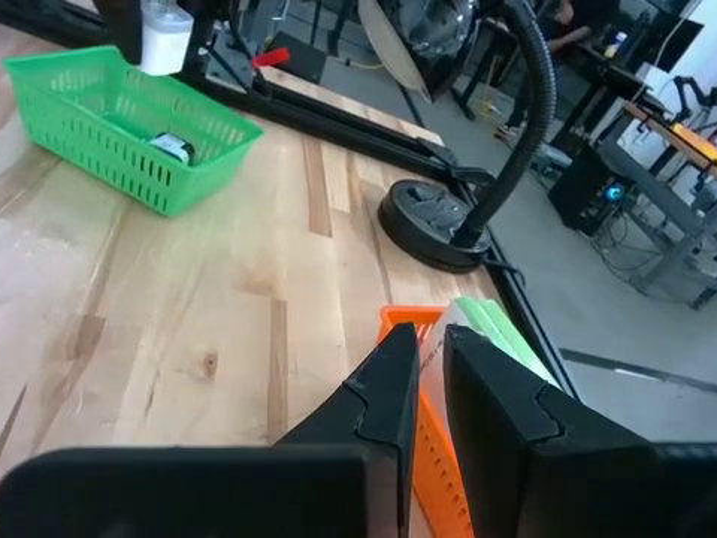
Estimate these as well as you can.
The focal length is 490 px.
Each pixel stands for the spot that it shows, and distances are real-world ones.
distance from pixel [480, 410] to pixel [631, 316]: 292 cm
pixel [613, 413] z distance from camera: 185 cm
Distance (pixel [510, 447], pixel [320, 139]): 57 cm
